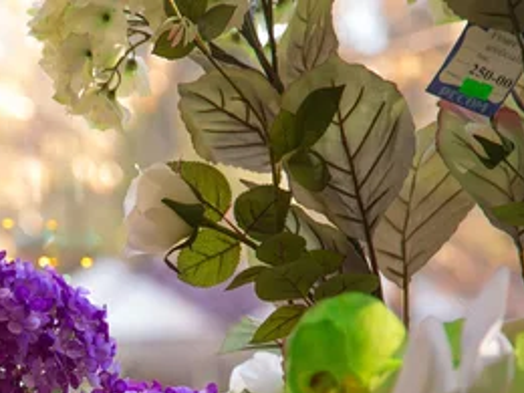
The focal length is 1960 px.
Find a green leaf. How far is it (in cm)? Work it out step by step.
Location: (357, 146)
Edges: (347, 63), (365, 238)
Size in pixels = √((365 − 347)² + (238 − 63)²) = 176 px
Real size ≈ 7.9 cm
Depth = focal length × real size / size in pixels = 1960 × 7.9 / 176 = 88.0 cm
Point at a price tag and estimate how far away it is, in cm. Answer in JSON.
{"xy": [486, 67], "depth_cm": 91.8}
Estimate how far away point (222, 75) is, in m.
0.90
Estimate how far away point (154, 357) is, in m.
1.42
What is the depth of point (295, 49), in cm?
90.3
